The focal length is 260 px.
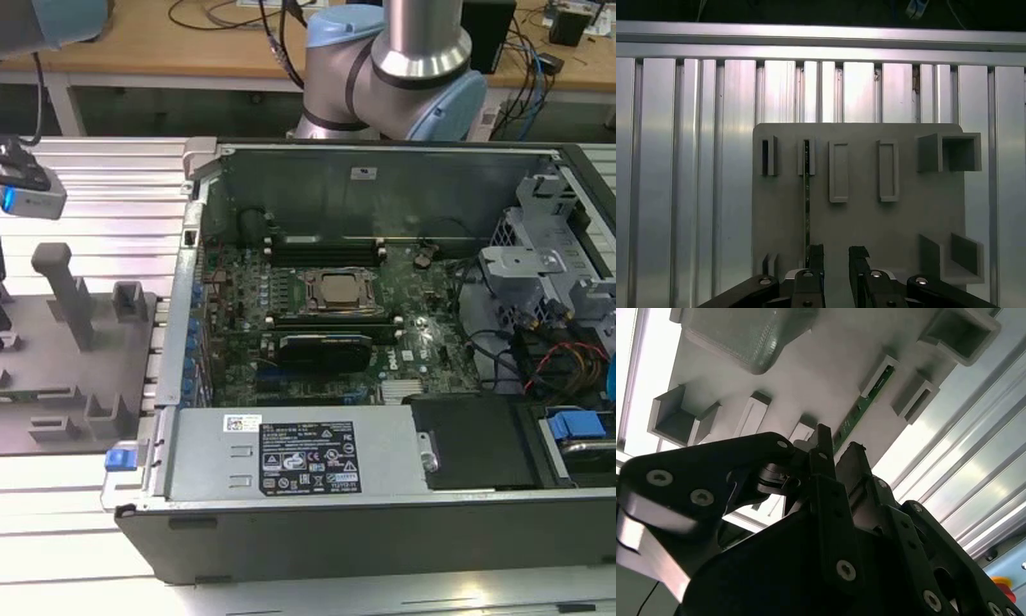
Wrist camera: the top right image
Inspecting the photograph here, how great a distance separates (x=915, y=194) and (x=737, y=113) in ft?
0.631

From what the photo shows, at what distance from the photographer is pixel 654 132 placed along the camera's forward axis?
24.7 centimetres

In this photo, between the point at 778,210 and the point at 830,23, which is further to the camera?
the point at 830,23

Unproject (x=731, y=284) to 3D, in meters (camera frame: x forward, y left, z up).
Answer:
(0.243, 0.085, -0.122)

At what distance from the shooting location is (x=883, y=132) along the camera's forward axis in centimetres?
24.7

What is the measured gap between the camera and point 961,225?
0.247 metres

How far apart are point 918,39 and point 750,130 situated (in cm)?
19.5

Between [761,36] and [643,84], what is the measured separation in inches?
4.93

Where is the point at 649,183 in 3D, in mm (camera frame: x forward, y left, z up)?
(245, 166, -25)

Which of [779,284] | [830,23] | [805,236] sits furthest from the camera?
[830,23]

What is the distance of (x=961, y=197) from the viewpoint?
9.81 inches

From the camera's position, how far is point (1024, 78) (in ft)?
0.871

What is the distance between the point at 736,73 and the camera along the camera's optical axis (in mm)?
253

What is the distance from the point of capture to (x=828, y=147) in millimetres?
242

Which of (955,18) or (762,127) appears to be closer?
(762,127)

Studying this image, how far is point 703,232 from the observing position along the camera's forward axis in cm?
24.5

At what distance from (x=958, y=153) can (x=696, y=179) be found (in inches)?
9.93

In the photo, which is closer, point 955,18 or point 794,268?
point 794,268

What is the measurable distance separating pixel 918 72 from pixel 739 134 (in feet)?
0.634

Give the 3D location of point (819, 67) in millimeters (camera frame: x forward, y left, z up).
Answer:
(258, 1, 92)

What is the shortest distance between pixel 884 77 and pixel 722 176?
190mm

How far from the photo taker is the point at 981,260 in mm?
208

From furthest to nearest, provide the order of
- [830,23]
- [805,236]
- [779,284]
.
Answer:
[830,23]
[805,236]
[779,284]
